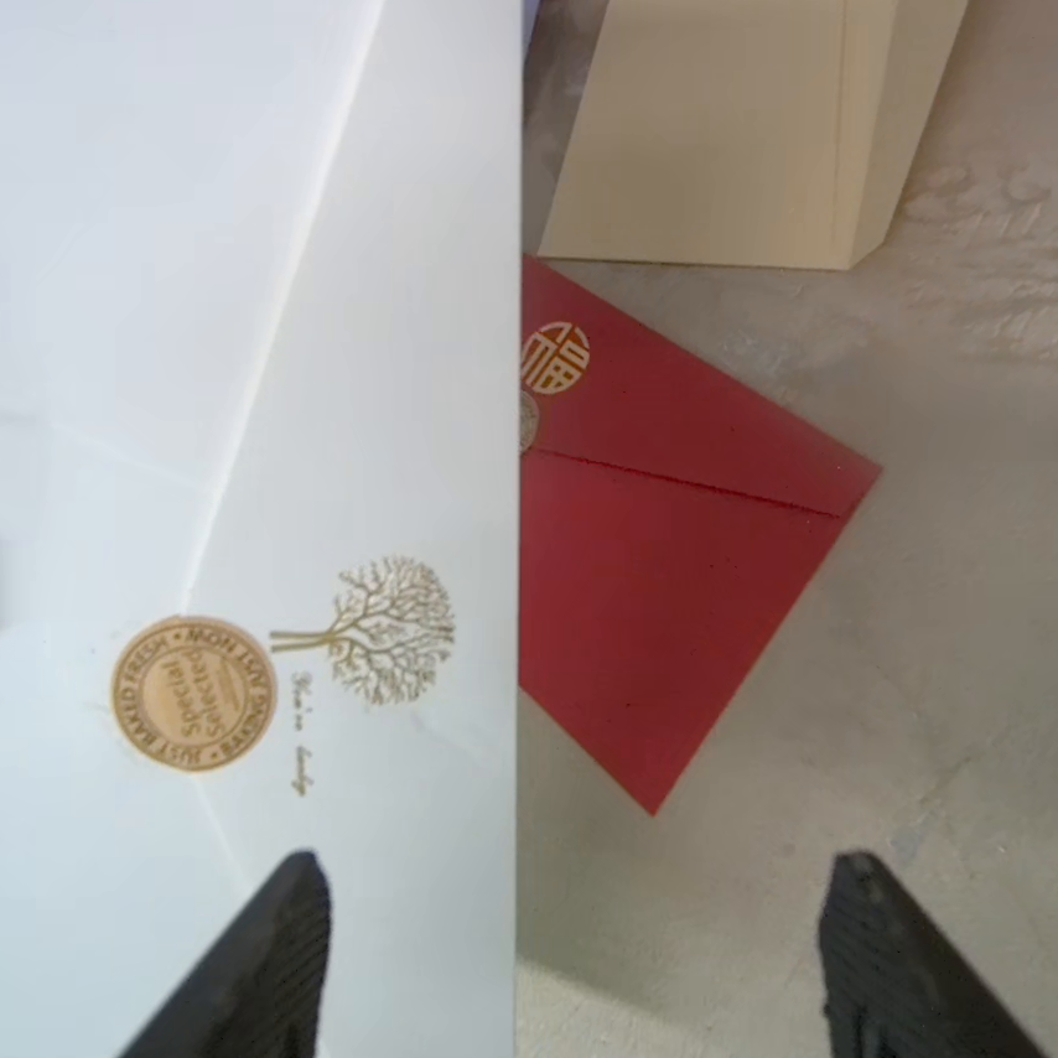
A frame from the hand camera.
Query: Can I get the width of the gold seal? Answer in metres. Digits only.
Result: 0.027
Query: camera to the red envelope @ (690, 542) distance pls
Answer in metres. Digits only.
Result: 0.252
Query: Looking at this photo, is the cream envelope @ (756, 29) or the gold seal farther from where the picture was taken?
Result: cream envelope
